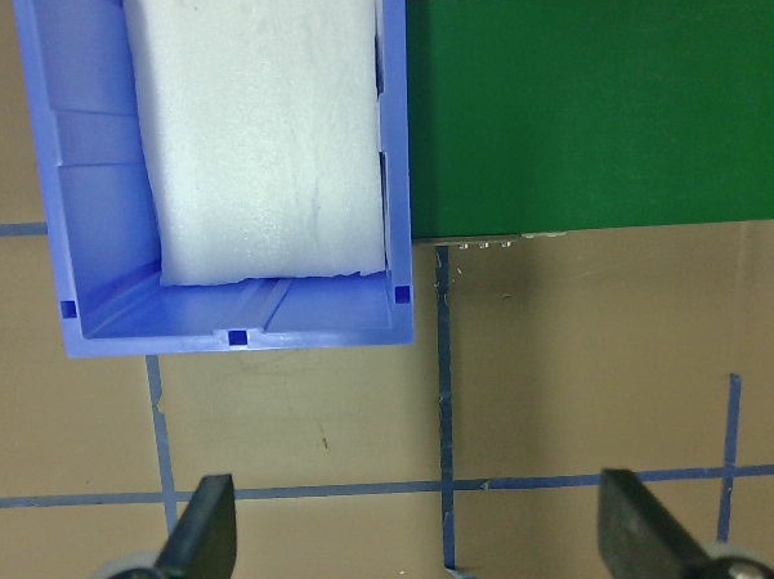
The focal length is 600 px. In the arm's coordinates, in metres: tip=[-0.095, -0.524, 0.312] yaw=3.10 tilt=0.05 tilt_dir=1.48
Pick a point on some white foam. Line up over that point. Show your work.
White foam: at (254, 61)
Where the gripper would land: (390, 322)
Error right in the image ~ -0.089 m
Error up in the image ~ 0.161 m
Image right, in the arm's axes = (cos(yaw), sin(yaw)) = (cos(3.10), sin(3.10)) = (-0.999, 0.042)
Image up, in the arm's axes = (-sin(yaw), cos(yaw)) = (-0.042, -0.999)
Move = error right * image right + error up * image up = -0.089 * (-0.999, 0.042) + 0.161 * (-0.042, -0.999) = (0.082, -0.165) m
Goal = tip + move = (-0.095, -0.524) + (0.082, -0.165) = (-0.013, -0.689) m
Distance to move = sqrt(0.082**2 + (-0.165)**2) = 0.184 m
Lined up before the move (within 0.02 m)? 0.184 >= 0.02, so no
